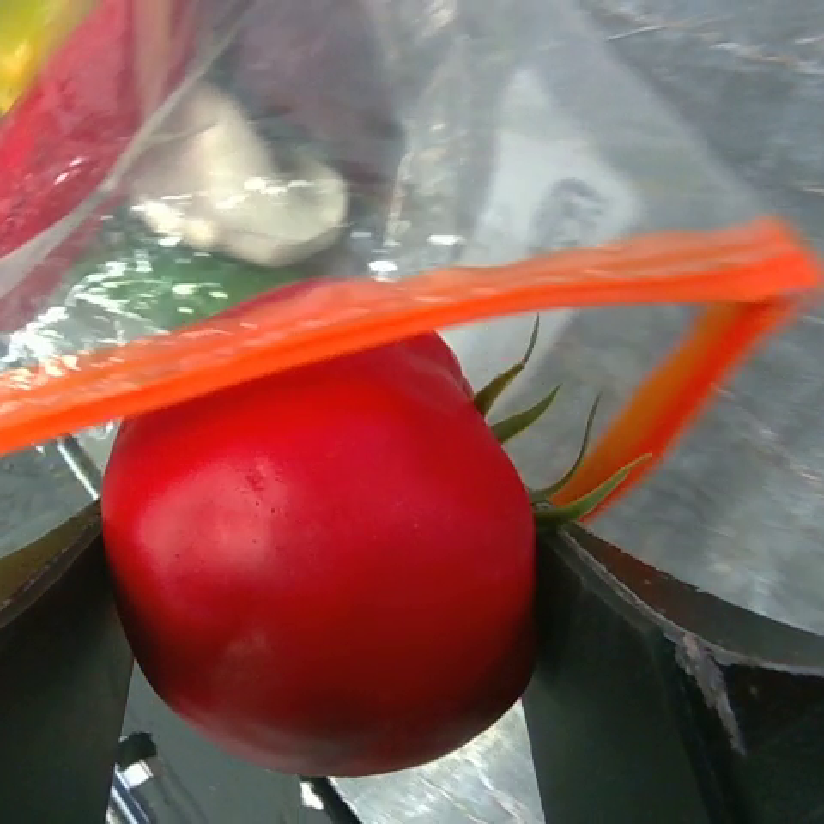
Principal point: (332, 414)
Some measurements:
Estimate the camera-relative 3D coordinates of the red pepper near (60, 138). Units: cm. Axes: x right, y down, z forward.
[-7.0, -7.2, 19.1]
